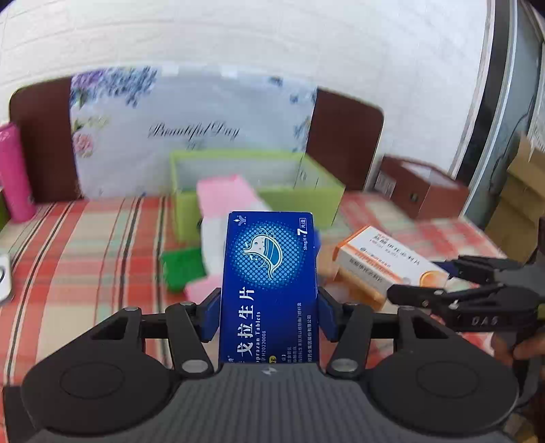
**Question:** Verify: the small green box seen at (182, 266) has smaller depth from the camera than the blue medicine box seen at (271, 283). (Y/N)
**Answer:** N

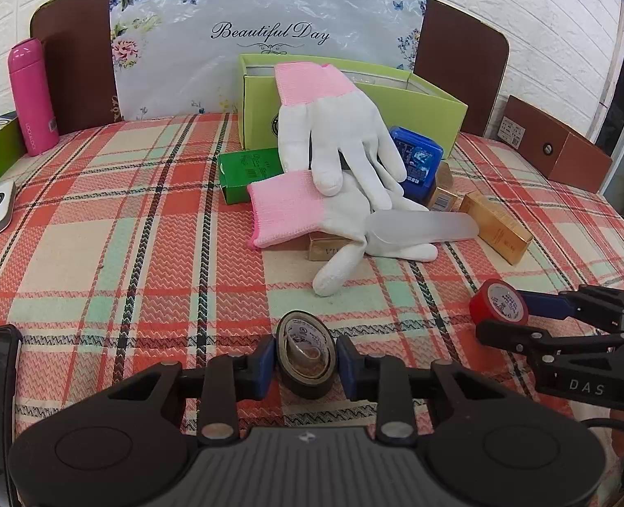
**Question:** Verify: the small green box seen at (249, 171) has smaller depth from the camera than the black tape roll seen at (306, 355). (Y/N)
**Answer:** N

